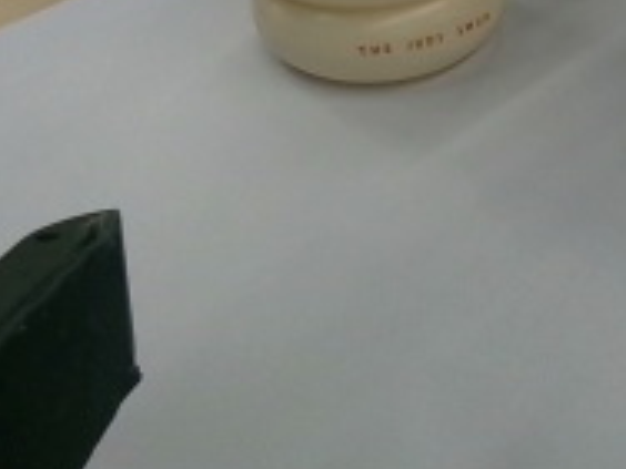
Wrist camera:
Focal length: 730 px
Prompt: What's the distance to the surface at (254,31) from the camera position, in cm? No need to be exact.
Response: 32 centimetres

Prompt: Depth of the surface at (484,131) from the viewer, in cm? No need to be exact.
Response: 25 centimetres

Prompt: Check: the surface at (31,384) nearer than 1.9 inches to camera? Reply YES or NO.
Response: NO

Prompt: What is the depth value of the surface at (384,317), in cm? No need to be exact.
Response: 20 centimetres

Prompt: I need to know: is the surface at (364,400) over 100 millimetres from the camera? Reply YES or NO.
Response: YES

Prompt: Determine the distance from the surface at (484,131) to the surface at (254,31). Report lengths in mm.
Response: 122 millimetres

